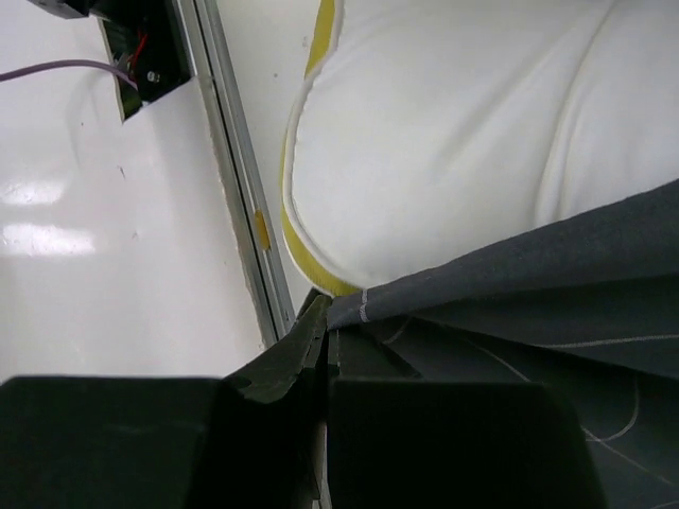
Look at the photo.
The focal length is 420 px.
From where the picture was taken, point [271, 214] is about 15.9 in away.
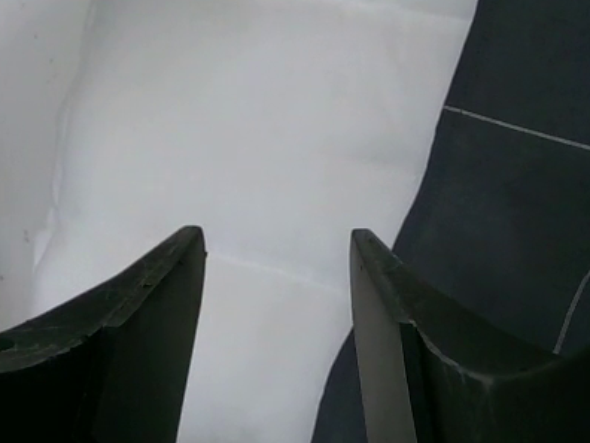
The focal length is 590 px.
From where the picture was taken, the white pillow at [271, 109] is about 10.5 in away.
